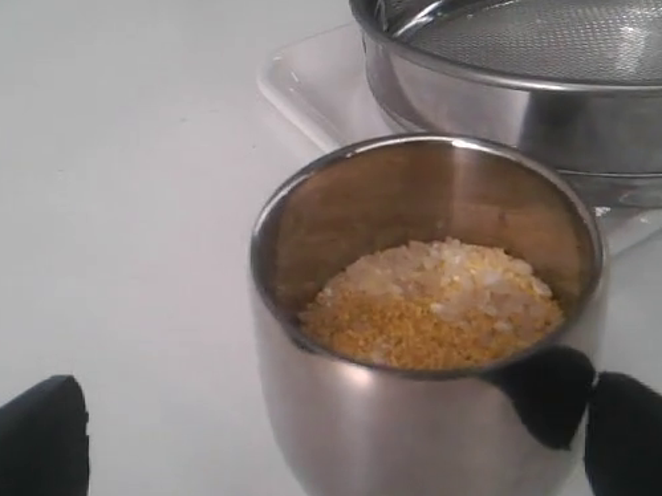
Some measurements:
1. Tell which is farther away: the surface at column 198, row 470 or the surface at column 232, row 200.
the surface at column 232, row 200
2. I need to know if the surface at column 514, row 77 is closer than 10 cm to the camera.
nope
3. Depth reading at the surface at column 431, row 69? No need to be exact.
22 cm
4. How far would I have to move to get from the surface at column 431, row 69 to the surface at column 555, row 212 in a straight line? No need to be exact.
10 cm
5. what is distance of the surface at column 555, row 212 to the camera
No need to be exact.
14 cm
6. From this vantage point, how far off is the surface at column 405, row 415? No need to be exact.
11 cm
7. Estimate how far from the lens the surface at column 502, row 81 is. No need to be exact.
20 cm
8. Find the distance between the surface at column 232, row 200 and the surface at column 198, row 470. No need to be exact.
11 cm
